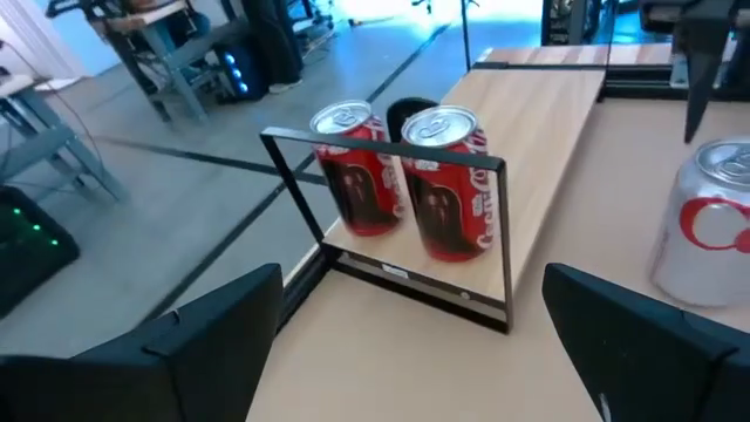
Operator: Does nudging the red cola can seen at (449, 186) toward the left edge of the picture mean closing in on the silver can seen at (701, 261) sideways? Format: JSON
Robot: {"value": "no"}
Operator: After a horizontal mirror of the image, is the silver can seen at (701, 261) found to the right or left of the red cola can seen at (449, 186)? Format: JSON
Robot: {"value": "left"}
